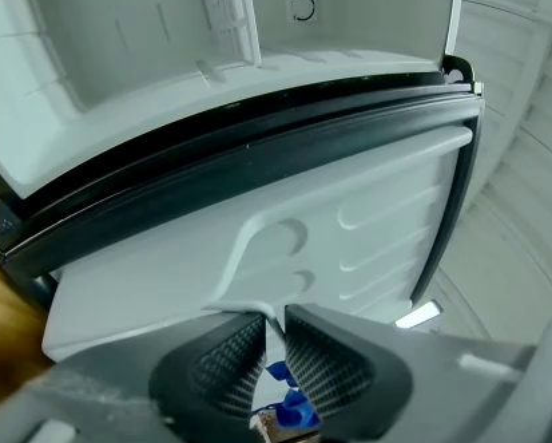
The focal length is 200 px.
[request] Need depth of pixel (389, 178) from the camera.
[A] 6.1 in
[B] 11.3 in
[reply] [A] 6.1 in
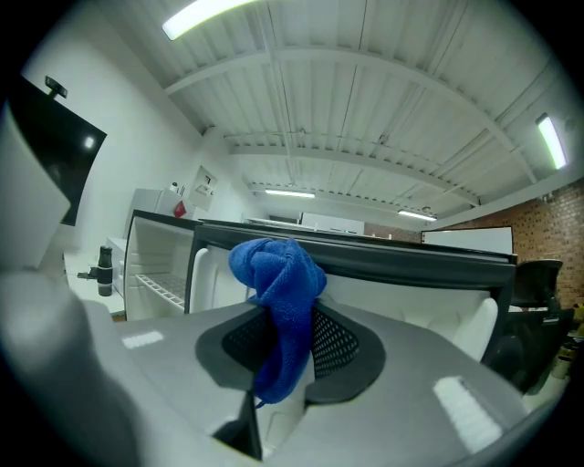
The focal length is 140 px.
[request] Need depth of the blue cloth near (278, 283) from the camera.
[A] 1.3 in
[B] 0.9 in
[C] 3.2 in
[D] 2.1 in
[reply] [C] 3.2 in
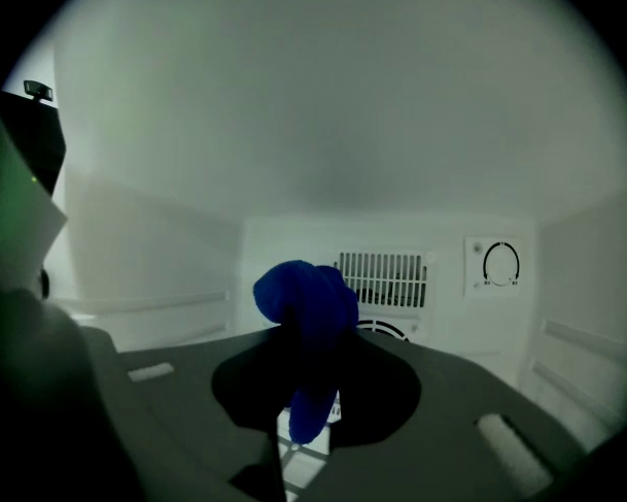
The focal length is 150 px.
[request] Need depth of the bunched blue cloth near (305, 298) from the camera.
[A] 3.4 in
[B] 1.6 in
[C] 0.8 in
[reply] [A] 3.4 in
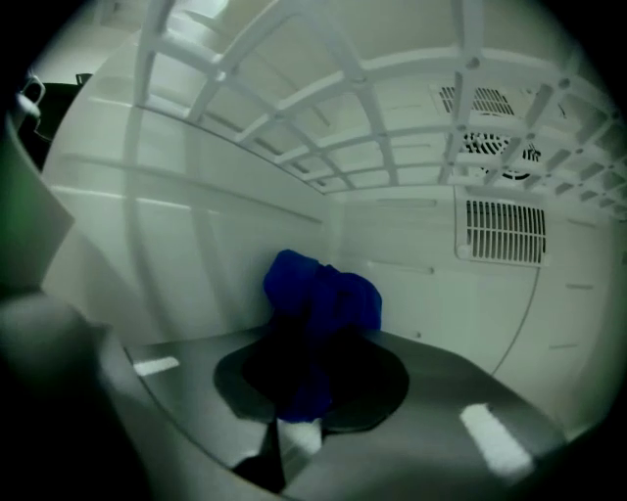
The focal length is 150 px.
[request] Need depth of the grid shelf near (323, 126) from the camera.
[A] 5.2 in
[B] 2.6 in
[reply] [A] 5.2 in
